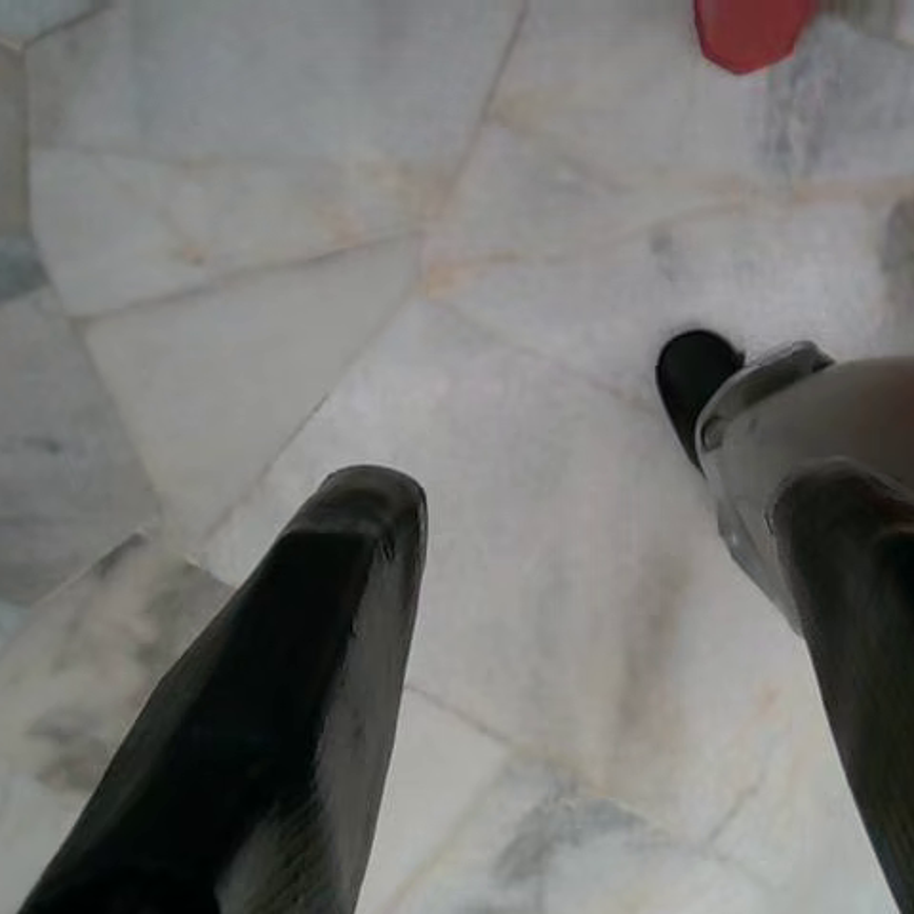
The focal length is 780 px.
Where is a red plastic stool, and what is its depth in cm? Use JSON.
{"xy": [749, 37], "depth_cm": 53.0}
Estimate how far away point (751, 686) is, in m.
0.631
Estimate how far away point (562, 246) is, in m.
0.611
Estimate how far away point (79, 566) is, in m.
0.716
